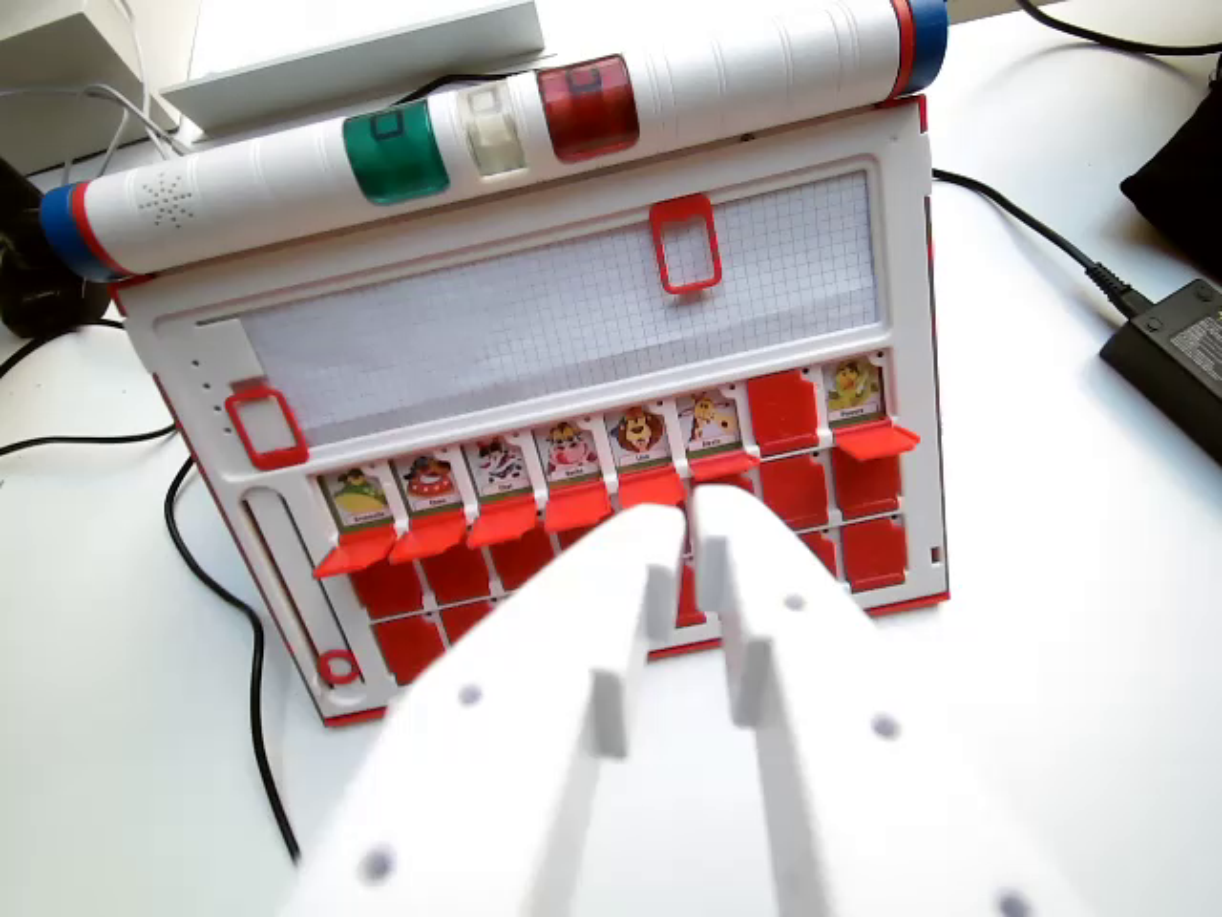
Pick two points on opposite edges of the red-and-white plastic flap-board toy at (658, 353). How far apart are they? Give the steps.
Real size ~ 30.2 cm
Endpoints: (194, 449), (931, 298)
Size in pixels = sqrt((931 - 194)**2 + (449 - 298)**2) = 752 px
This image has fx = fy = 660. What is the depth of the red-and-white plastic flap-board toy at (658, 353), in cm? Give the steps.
Distance from the camera = focal length * real size / size in pixels = 660 * 30.2 / 752 = 26.5 cm
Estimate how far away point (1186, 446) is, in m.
0.333
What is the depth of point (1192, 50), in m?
0.449
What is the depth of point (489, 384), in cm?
26.9
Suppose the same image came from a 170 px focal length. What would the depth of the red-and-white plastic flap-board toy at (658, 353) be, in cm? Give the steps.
Distance from the camera = focal length * real size / size in pixels = 170 * 30.2 / 752 = 6.8 cm
